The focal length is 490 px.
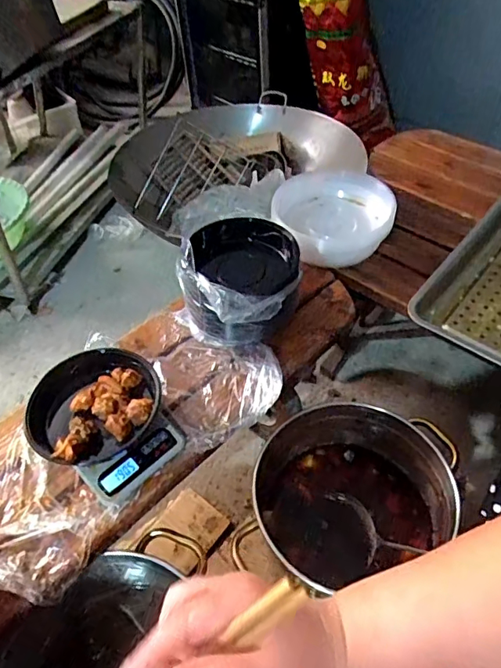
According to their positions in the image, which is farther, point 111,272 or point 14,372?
point 111,272

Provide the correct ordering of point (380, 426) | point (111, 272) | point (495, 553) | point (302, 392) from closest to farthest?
point (495, 553)
point (380, 426)
point (302, 392)
point (111, 272)

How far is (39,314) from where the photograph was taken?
1537 mm

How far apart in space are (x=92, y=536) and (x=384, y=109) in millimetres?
1791

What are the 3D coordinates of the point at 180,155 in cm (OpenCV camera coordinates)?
(-24.2, -61.8, 170.2)

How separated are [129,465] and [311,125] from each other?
1.433 meters

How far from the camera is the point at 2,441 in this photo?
2.587 feet

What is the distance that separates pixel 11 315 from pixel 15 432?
2.774ft

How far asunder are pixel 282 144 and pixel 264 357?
1.189 metres

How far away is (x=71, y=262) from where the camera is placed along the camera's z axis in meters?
1.689

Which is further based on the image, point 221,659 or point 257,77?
point 257,77

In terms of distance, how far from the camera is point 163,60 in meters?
2.146

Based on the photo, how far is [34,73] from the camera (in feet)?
4.289

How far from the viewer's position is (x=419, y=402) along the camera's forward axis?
1.299 m

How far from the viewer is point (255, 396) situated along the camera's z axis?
825mm

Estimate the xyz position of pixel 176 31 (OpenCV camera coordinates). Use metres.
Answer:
(-0.321, -1.311, 2.135)

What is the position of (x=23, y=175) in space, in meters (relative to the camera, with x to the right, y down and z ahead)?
(-0.872, -0.608, 1.890)

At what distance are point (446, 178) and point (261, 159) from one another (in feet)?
2.155

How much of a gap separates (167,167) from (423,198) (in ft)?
2.906

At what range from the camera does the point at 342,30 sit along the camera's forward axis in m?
1.530

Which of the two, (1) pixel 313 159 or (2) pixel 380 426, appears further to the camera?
(1) pixel 313 159

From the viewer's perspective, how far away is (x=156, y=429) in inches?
30.72

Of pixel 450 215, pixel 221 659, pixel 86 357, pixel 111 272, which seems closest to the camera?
pixel 221 659
